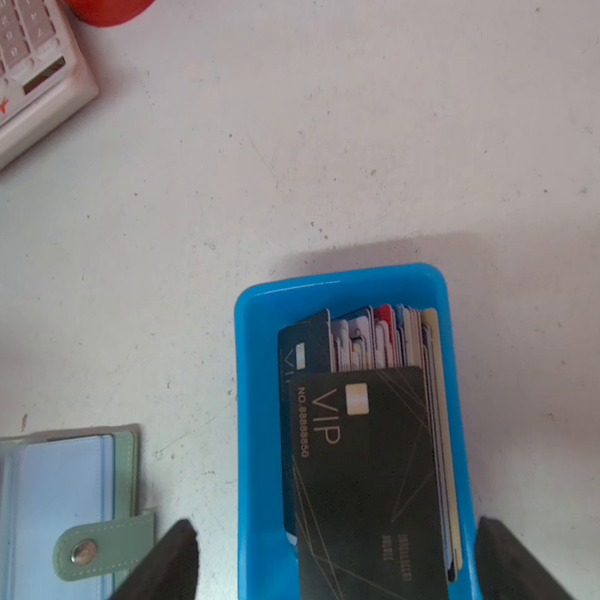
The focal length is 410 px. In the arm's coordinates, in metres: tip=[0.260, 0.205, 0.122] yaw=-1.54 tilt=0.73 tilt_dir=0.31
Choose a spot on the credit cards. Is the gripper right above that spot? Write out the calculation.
Credit cards: at (373, 488)
Where the gripper would land: (369, 489)
Gap right in the picture ≈ 0.001 m
Gap up in the picture ≈ 0.000 m
Picture right, in the arm's axes = (cos(yaw), sin(yaw)) = (cos(-1.54), sin(-1.54)) = (0.031, -1.000)
Picture up, in the arm's axes = (-sin(yaw), cos(yaw)) = (1.000, 0.031)
Move = gap right × picture right + gap up × picture up = 0.001 × (0.031, -1.000) + 0.000 × (1.000, 0.031) = (0.000, -0.001) m
Goal = tip + move = (0.260, 0.205) + (0.000, -0.001) = (0.260, 0.204) m
Distance to move = √(0.000² + (-0.001)²) = 0.001 m
Lined up (within 0.02 m)? 0.001 < 0.02, so yes
